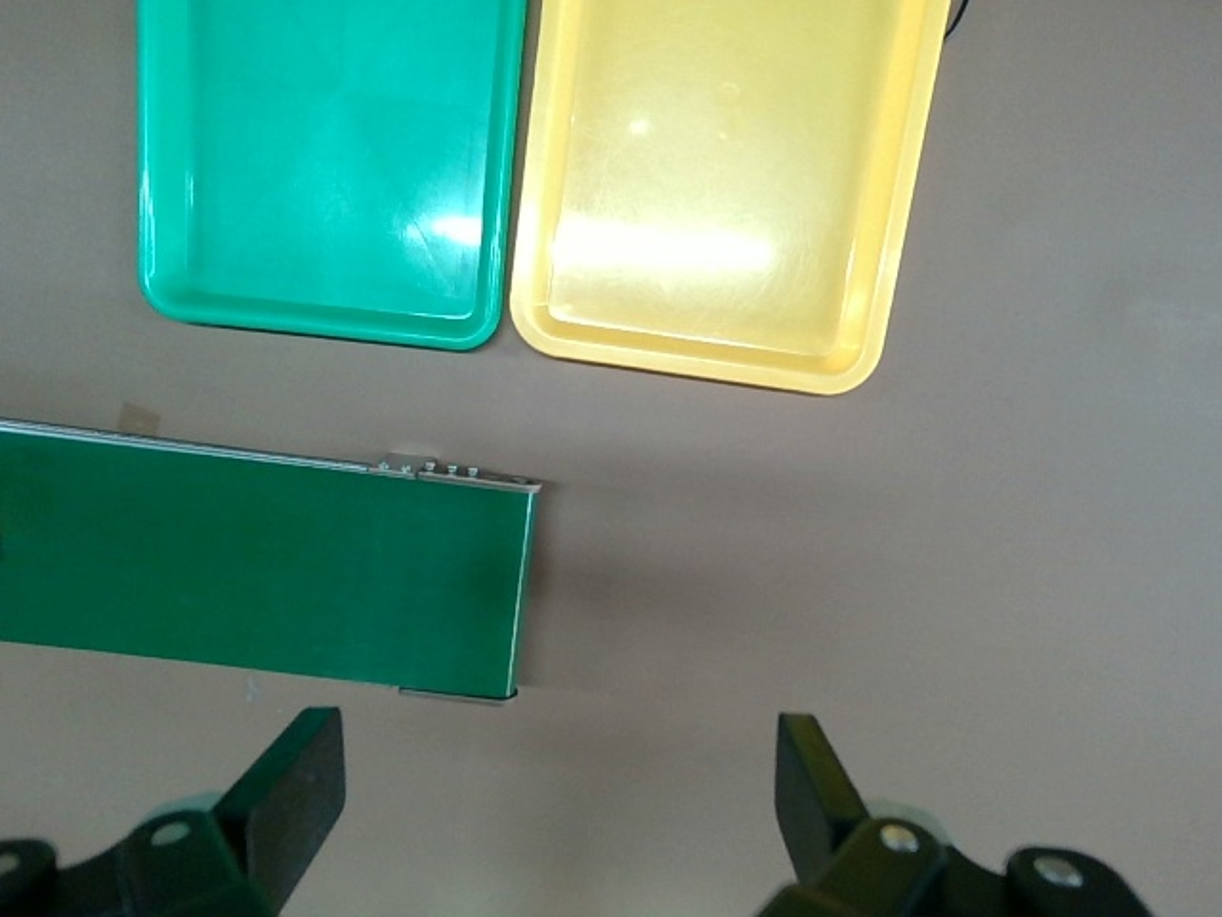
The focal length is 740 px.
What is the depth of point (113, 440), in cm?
48.5
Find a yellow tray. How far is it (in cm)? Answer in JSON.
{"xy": [722, 148], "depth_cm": 52.3}
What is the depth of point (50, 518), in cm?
49.0
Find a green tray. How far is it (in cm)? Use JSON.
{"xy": [329, 142], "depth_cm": 52.0}
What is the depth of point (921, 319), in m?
0.546
